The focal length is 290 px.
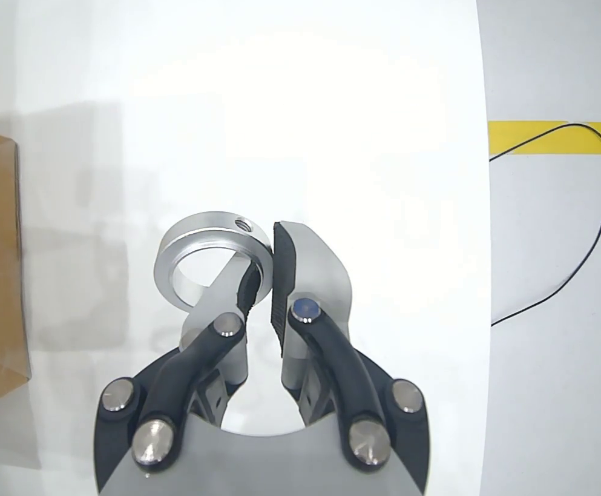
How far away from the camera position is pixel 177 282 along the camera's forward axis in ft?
0.42

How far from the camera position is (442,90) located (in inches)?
9.89

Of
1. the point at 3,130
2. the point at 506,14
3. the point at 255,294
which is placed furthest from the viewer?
the point at 506,14

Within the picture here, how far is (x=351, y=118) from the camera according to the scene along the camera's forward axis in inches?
9.88

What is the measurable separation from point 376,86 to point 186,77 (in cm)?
16.9

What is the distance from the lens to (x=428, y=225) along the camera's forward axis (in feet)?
0.84

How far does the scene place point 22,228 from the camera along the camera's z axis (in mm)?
251

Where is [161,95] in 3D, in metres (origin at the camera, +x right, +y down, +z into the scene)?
(-0.125, -0.135, 0.245)

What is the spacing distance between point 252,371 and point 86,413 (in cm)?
16.2

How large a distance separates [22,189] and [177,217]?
15.6 centimetres

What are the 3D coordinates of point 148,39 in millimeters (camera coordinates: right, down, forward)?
(-139, -190, 242)

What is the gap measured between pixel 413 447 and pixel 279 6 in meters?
0.32

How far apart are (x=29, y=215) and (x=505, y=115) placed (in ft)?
3.63

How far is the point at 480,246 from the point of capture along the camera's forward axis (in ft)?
0.85

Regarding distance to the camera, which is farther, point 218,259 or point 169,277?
point 218,259

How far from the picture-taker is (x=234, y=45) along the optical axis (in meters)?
0.24

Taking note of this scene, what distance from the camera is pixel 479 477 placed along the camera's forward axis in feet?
0.89

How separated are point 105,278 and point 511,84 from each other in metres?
1.13

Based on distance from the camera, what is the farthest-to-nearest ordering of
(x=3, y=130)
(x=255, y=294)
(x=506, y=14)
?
(x=506, y=14) → (x=3, y=130) → (x=255, y=294)

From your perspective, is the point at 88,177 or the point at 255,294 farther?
the point at 88,177

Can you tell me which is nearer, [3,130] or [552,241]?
[3,130]

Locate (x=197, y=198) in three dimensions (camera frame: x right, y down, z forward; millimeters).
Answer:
(-92, -40, 252)

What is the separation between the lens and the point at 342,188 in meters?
0.25
